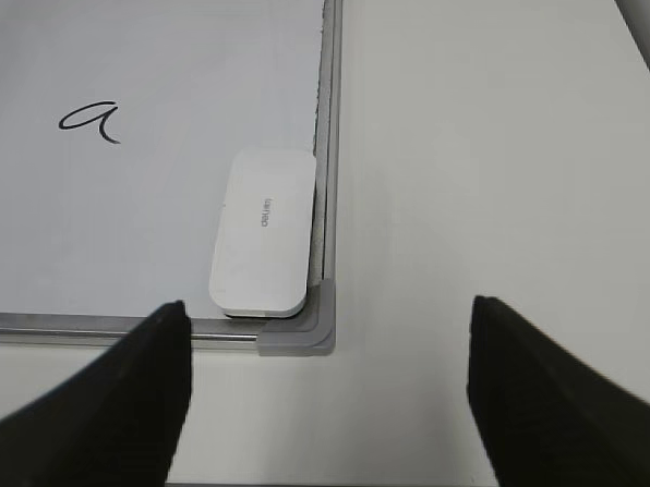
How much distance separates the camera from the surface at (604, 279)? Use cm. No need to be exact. 35 centimeters.
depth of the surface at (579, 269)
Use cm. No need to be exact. 36 centimeters.
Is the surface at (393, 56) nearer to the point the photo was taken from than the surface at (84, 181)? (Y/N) N.
